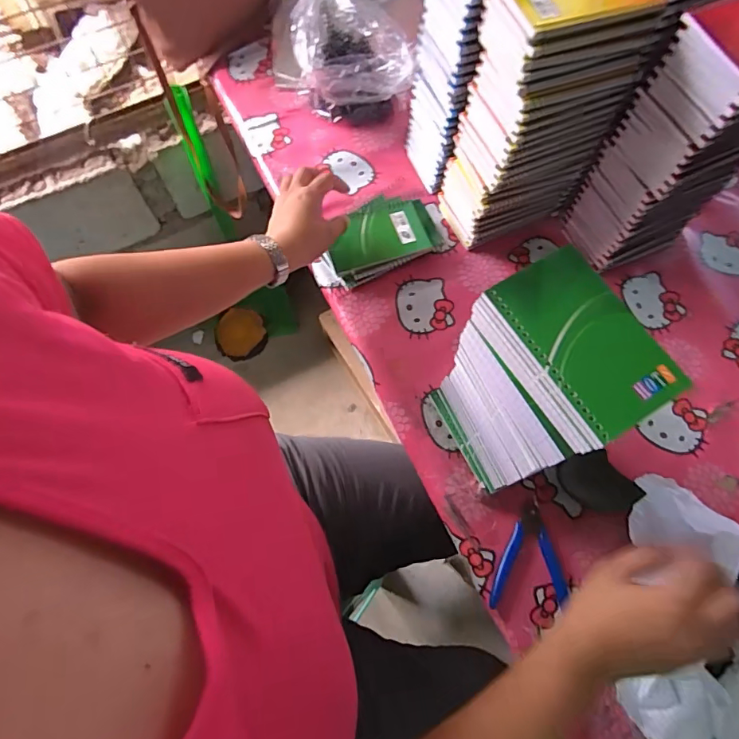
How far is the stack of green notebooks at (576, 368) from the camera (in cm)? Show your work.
Edges: (450, 433), (631, 311)
Actual size ≈ 20.6 cm
Size in pixels = √((631 - 450)² + (433 - 311)²) = 218 px
Focal length ≈ 470 px
Depth = focal length · actual size / size in pixels = 470 · 20.6 / 218 = 44.4 cm
